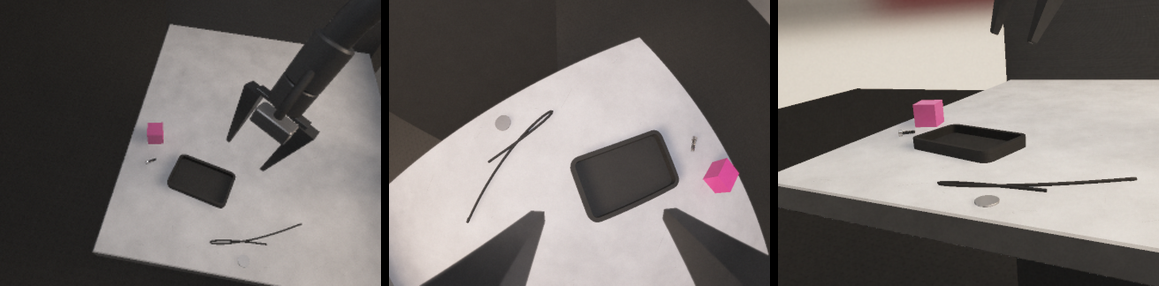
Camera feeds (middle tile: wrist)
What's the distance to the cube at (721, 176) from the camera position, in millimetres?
The cube at (721, 176) sits 217 millimetres from the camera.
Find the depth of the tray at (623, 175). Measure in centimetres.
From the lens, the tray at (623, 175) is about 24.1 centimetres away.
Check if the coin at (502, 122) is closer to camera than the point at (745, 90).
yes
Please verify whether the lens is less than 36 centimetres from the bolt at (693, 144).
yes
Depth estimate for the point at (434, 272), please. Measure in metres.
Relative to the camera, the point at (434, 272) sits at a depth of 0.184 metres.
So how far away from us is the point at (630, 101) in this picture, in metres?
The estimated depth of the point at (630, 101) from the camera is 0.272 metres.
